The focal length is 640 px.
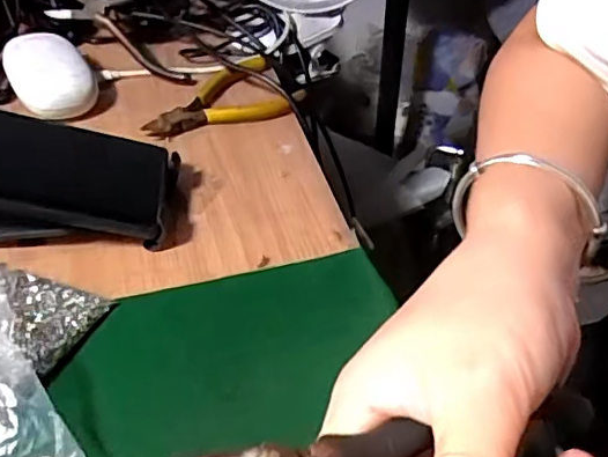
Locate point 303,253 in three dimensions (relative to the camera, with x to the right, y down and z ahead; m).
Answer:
(0.000, 0.015, 0.376)

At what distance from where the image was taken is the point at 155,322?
1.122 ft

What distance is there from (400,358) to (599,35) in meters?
0.19

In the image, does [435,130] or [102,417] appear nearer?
[102,417]

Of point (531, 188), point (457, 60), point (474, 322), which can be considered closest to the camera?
point (474, 322)

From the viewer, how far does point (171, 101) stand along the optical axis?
1.660 ft

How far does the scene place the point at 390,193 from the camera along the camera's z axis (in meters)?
0.86

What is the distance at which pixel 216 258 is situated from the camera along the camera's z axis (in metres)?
0.37

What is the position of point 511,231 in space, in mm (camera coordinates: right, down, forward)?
(66, 1, 202)

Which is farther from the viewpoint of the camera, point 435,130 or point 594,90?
point 435,130

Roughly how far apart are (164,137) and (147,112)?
0.05 m

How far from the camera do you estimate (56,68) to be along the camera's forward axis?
477mm

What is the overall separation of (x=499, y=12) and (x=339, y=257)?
0.94 meters

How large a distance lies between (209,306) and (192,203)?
0.09 meters

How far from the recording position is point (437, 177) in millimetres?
865

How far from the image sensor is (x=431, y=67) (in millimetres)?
1338

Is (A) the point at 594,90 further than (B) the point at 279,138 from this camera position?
No

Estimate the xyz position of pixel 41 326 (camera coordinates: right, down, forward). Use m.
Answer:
(-0.127, 0.047, 0.319)

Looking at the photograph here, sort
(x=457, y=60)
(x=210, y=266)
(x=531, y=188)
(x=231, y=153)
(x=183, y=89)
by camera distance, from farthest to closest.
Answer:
(x=457, y=60), (x=183, y=89), (x=231, y=153), (x=210, y=266), (x=531, y=188)

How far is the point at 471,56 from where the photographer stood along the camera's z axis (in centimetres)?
132.5

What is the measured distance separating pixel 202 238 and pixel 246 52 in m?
0.22

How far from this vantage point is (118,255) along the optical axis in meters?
0.38

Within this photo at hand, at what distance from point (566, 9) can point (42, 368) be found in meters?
0.30
